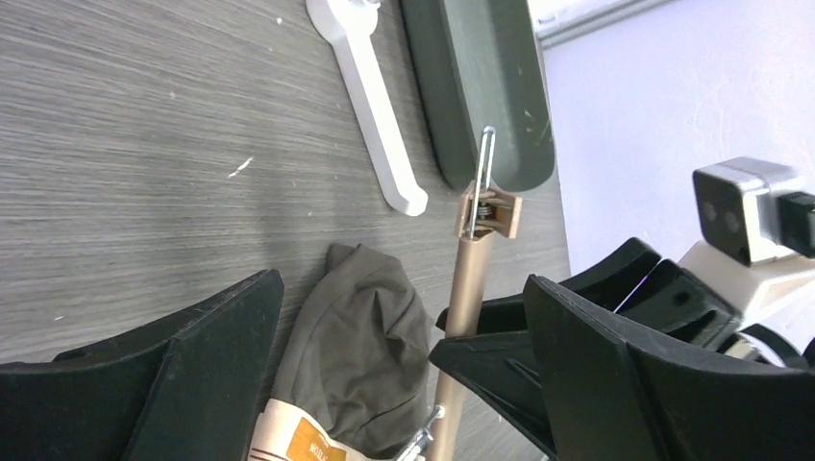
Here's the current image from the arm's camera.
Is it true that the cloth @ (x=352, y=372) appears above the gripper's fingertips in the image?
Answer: no
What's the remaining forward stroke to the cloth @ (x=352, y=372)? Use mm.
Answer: 32
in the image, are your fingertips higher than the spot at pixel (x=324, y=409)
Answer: yes
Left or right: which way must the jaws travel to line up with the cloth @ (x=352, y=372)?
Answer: left
